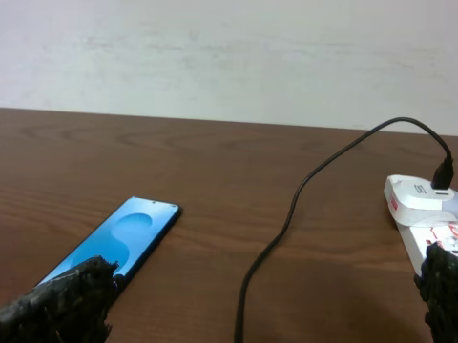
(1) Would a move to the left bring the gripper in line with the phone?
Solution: yes
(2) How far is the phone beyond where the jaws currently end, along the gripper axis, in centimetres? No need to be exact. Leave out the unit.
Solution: 19
